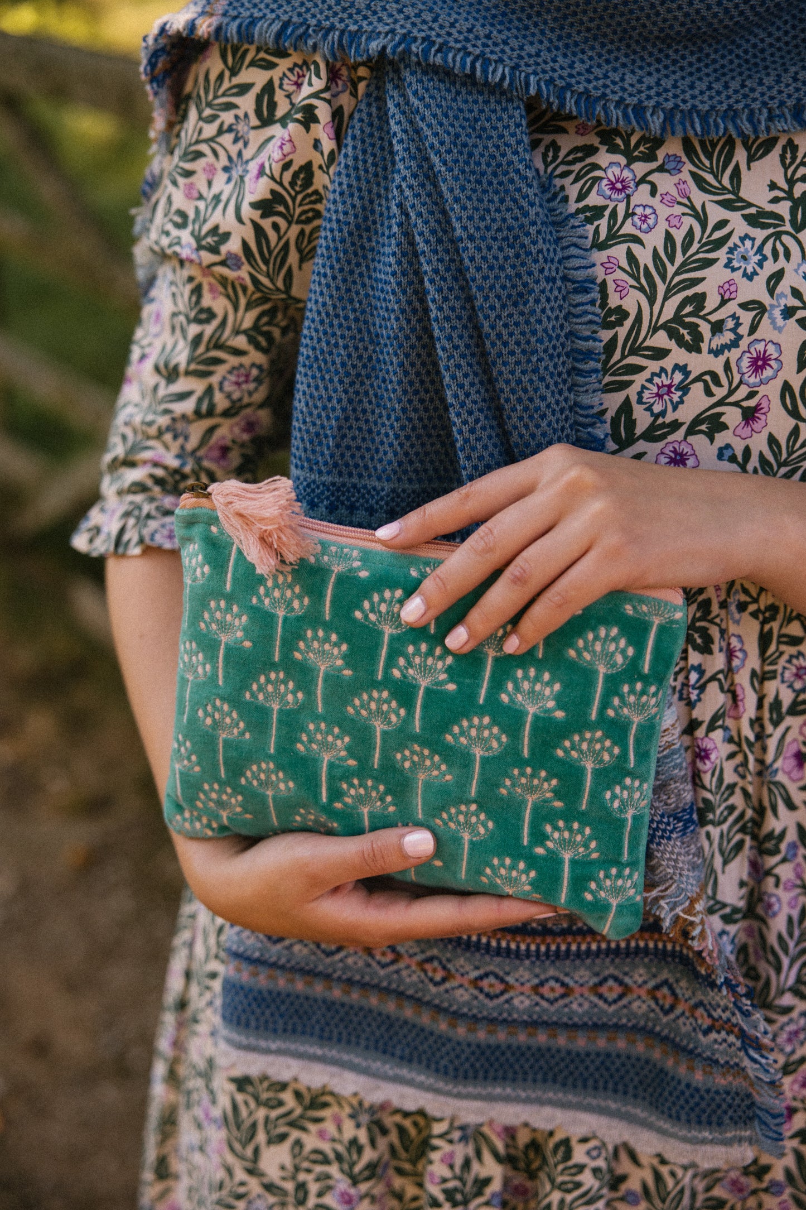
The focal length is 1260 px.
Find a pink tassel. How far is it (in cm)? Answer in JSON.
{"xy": [264, 522], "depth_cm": 51.3}
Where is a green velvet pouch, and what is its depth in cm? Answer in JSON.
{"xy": [418, 720], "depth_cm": 53.0}
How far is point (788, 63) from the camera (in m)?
0.54
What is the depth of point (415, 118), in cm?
51.7
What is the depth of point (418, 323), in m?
0.54
